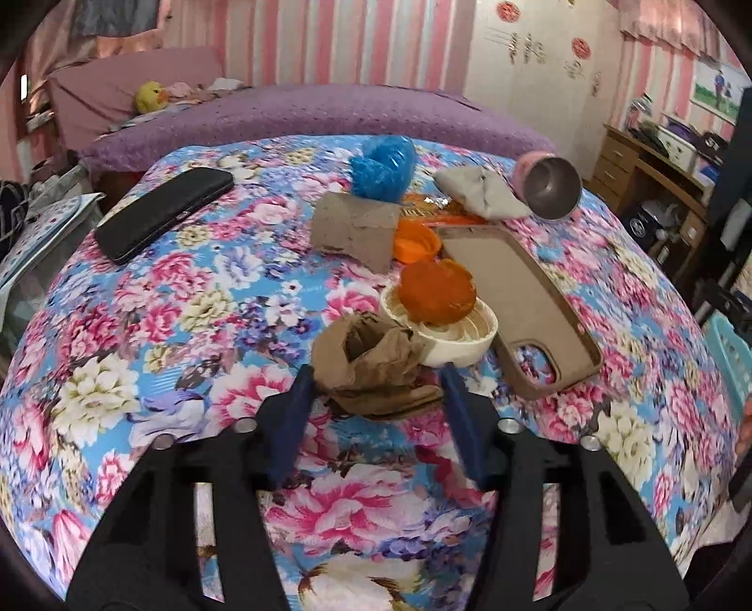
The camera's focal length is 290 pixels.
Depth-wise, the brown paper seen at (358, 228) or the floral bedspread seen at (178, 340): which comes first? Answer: floral bedspread
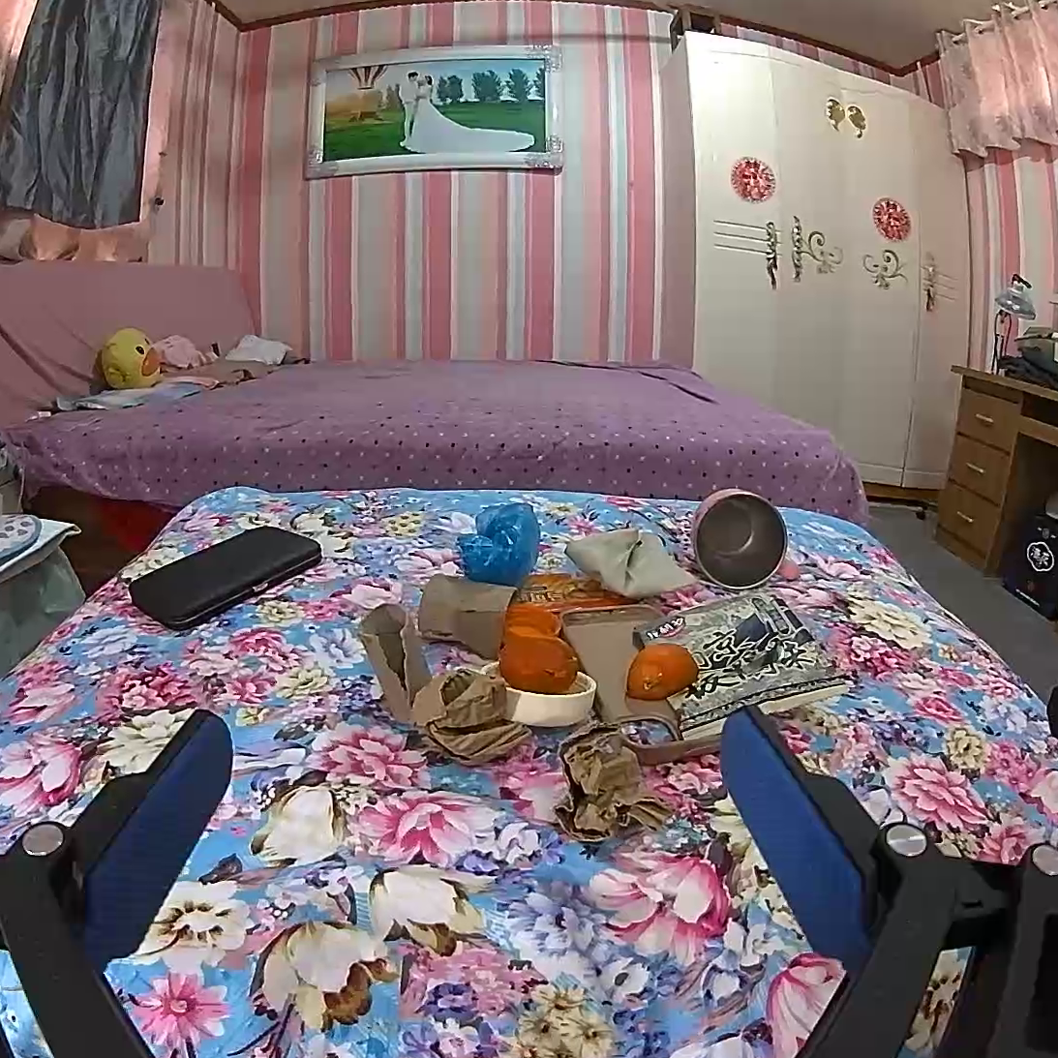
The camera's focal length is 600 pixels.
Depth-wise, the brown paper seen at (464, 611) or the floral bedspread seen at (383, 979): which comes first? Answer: floral bedspread
